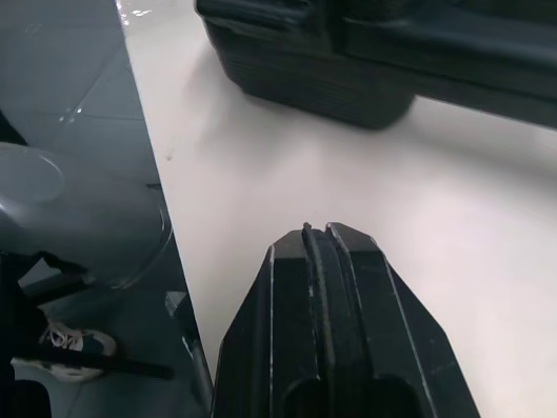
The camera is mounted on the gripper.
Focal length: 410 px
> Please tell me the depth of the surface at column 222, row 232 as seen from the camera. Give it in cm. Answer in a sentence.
I'd say 12.1 cm.
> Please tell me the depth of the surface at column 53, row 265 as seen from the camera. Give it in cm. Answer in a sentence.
I'd say 32.8 cm.
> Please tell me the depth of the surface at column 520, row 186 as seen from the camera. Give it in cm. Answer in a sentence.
I'd say 11.1 cm.
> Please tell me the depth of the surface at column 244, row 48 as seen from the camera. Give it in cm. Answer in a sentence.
I'd say 13.6 cm.
